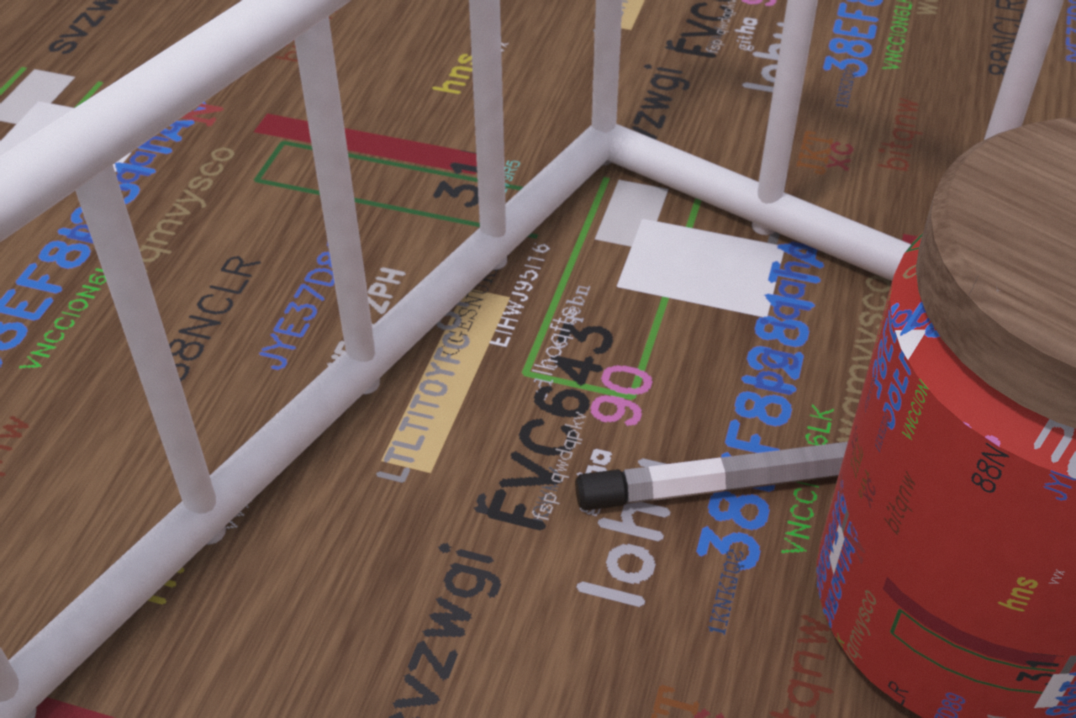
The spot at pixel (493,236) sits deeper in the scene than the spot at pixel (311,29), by 3.7 in.
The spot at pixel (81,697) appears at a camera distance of 9.9 in.
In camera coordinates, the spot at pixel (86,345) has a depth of 12.4 in.
